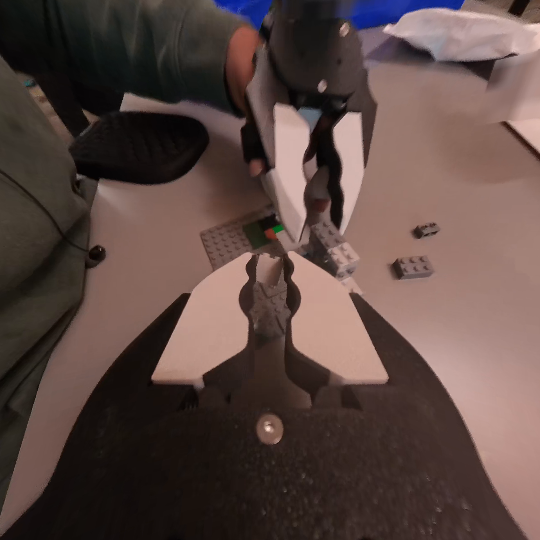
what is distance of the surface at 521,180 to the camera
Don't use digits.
two hundred thirty-four millimetres
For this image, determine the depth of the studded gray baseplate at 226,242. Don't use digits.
two hundred twenty millimetres
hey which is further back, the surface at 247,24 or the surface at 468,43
the surface at 468,43
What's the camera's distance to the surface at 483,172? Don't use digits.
two hundred forty-three millimetres
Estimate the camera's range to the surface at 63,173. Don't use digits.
two hundred twelve millimetres
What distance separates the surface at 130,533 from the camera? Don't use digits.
thirty-seven millimetres
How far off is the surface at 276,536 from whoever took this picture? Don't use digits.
thirty-seven millimetres
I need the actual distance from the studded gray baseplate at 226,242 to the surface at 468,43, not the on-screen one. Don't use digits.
four hundred sixty-seven millimetres
